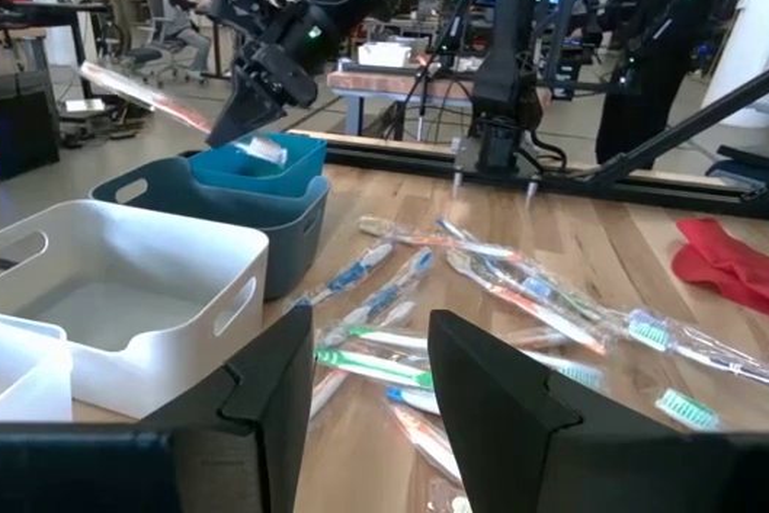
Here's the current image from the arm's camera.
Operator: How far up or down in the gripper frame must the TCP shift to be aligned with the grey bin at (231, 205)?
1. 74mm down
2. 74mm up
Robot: 1
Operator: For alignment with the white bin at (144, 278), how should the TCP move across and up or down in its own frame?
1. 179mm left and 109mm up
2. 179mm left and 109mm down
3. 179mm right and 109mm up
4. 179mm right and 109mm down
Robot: 2
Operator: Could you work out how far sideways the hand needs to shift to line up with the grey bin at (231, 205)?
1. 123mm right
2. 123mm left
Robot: 2
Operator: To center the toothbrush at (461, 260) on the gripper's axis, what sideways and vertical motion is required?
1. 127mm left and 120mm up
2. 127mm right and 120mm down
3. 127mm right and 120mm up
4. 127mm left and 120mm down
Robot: 2
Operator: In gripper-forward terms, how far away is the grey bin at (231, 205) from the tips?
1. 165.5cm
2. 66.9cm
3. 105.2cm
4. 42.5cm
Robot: 4
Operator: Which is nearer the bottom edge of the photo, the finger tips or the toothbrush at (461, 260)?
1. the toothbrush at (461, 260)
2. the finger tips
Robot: 2
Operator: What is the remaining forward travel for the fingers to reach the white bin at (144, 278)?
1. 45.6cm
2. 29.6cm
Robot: 2
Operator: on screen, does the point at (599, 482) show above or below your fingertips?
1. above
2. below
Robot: 2
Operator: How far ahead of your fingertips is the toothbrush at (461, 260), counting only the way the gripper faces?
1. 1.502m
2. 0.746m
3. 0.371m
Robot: 3
